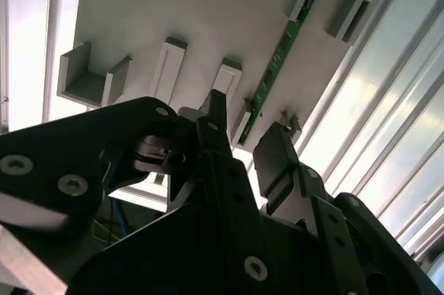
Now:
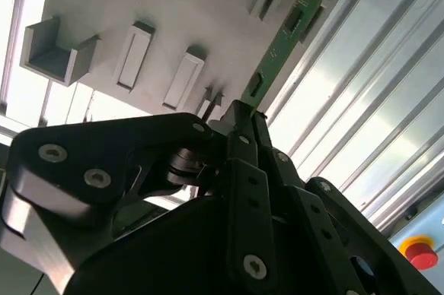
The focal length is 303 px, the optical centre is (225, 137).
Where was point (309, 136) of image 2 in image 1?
[356, 140]
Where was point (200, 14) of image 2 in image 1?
[234, 23]
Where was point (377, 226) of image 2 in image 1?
[437, 230]
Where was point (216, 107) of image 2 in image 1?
[257, 118]
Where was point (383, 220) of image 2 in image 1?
out of view
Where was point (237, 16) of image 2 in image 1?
[273, 21]
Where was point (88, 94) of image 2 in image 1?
hidden
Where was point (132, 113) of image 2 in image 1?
hidden
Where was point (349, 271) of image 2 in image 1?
on the gripper
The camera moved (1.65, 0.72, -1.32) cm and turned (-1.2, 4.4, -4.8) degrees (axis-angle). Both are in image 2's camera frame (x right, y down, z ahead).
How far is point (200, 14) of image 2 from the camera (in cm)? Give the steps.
Match in image 1: (234, 23)
Lens distortion: small
With the camera's turn undone = (234, 23) rotated by (1.2, -4.4, 4.8) degrees = (221, 16)
Shift in x = 221 - 200 = 21 px
Pixels from centre = 221 - 225 = -4 px
Depth = (focal length × move right - pixels from centre × move ahead) / shift = (303 × 1.65 - (-4) × (-1.32)) / 21 = (499.95 - 5.28) / 21 = 494.67 / 21 = 23.6 cm
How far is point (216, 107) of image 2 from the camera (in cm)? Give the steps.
Match in image 1: (257, 118)
Lens distortion: small
With the camera's turn undone = (257, 118) rotated by (1.2, -4.4, 4.8) degrees = (235, 114)
Shift in x = 235 - 216 = 19 px
Pixels from centre = 235 - 225 = 10 px
Depth = (focal length × move right - pixels from centre × move ahead) / shift = (303 × 1.65 - 10 × (-1.32)) / 19 = (499.95 - (-13.2)) / 19 = 513.15 / 19 = 27.0 cm
